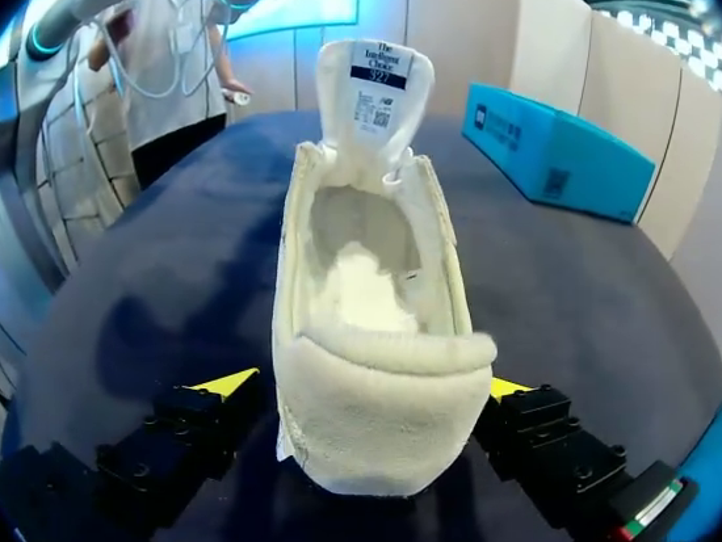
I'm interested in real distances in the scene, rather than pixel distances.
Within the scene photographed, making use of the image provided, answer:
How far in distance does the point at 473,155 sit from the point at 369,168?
1.332 feet

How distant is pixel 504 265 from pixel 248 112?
6.358 ft

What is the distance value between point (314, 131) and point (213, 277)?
1.522 feet

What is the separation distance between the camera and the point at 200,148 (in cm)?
52.1

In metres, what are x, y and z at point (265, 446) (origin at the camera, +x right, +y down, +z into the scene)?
(-0.053, 0.098, 0.125)

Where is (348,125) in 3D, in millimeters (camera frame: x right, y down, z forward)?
(-8, -93, 158)

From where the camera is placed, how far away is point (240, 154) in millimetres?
459

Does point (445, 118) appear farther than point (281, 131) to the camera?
Yes

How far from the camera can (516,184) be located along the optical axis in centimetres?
38.2

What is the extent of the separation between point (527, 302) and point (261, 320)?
21.6 centimetres

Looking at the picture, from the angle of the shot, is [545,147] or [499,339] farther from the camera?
[545,147]

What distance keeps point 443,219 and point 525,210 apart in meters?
0.290

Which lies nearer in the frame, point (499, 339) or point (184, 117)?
point (499, 339)

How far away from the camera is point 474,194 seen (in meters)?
0.344

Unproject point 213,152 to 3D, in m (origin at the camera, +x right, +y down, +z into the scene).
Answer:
(-0.308, -0.247, 0.480)

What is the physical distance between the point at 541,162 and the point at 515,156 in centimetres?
7.2

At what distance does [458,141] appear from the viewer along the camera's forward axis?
0.547m

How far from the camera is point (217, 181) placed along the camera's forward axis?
1.208 feet

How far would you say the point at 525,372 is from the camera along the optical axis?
0.159 meters

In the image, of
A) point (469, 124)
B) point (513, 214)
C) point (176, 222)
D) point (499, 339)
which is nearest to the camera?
point (499, 339)

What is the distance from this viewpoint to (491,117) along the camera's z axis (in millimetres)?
439

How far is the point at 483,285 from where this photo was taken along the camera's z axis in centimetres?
22.0

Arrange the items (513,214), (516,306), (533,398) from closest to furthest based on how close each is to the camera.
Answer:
(533,398) < (516,306) < (513,214)
